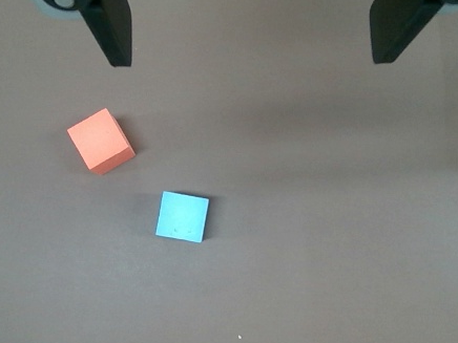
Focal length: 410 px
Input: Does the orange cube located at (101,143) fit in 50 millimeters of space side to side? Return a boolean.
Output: False
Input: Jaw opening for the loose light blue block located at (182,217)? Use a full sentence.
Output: The width of the loose light blue block located at (182,217) is 63 millimeters.
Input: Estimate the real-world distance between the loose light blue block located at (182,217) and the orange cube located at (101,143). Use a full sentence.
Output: Going straight from the loose light blue block located at (182,217) to the orange cube located at (101,143) covers 146 millimeters.
